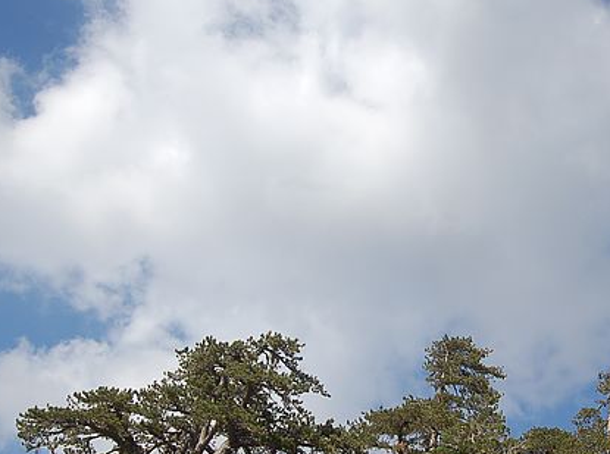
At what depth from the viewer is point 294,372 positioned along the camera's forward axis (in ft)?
95.6

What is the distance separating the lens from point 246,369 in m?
28.1

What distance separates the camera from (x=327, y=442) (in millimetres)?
27673

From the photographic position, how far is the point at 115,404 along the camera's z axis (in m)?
27.1

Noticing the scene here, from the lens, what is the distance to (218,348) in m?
29.5

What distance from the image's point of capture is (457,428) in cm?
2656

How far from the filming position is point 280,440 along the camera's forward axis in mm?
27546
